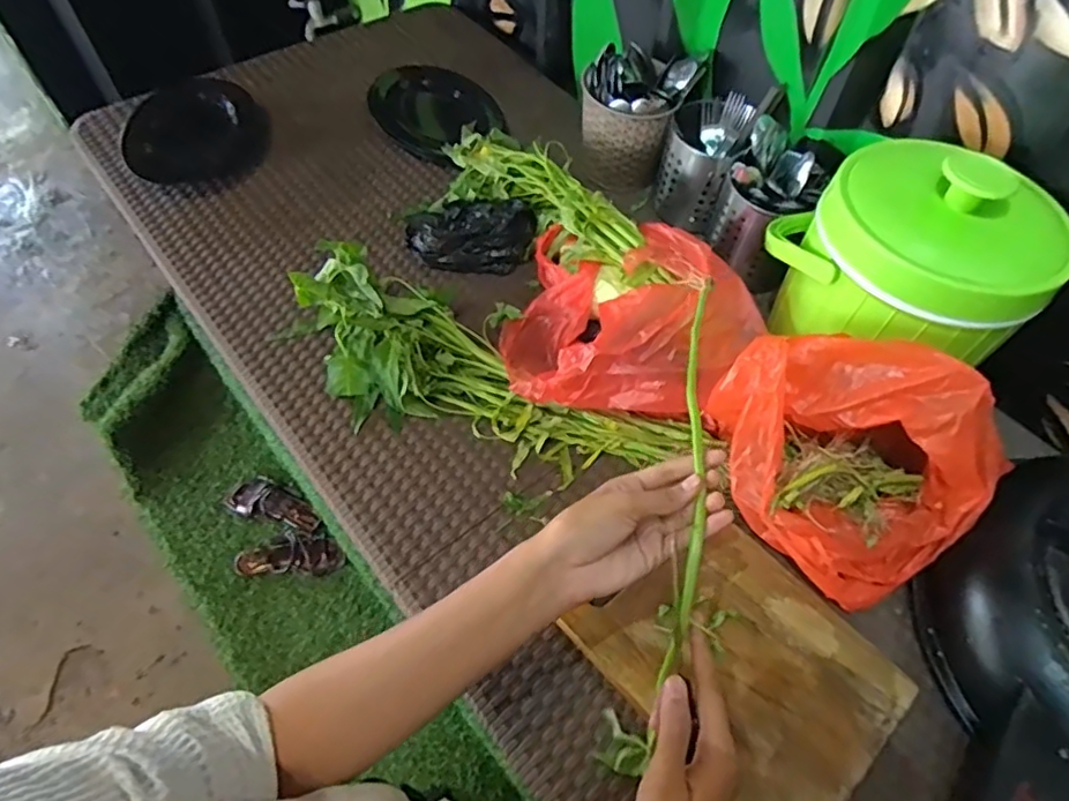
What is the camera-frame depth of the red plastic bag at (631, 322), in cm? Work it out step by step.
Opposite edges: (500, 330), (766, 330)
Actual size across the view: about 29.5 cm
Size in the image = 766 - 500 = 266 px
Focal length: about 640 px
Depth = focal length * actual size / size in the image = 640 * 29.5 / 266 = 71.0 cm
